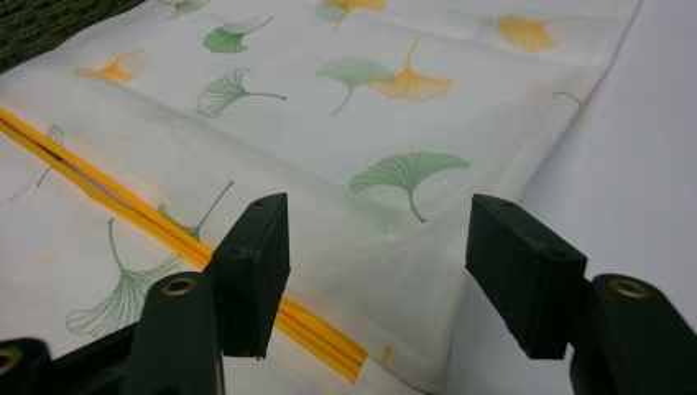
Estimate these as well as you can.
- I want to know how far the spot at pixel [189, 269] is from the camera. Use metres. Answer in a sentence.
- The camera sees the spot at pixel [189, 269] at a depth of 0.16 m.
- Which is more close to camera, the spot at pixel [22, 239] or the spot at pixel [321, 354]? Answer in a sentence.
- Depth-wise, of the spot at pixel [22, 239] and the spot at pixel [321, 354], the nearer is the spot at pixel [321, 354].
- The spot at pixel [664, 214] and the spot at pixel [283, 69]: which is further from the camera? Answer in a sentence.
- When the spot at pixel [664, 214] and the spot at pixel [283, 69] are compared by camera distance, the farther is the spot at pixel [283, 69].
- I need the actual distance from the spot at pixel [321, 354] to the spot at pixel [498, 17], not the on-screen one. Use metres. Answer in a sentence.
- From the spot at pixel [321, 354] to the spot at pixel [498, 17] it is 0.27 m.
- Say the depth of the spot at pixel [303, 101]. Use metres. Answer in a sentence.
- The distance from the camera to the spot at pixel [303, 101] is 0.23 m.
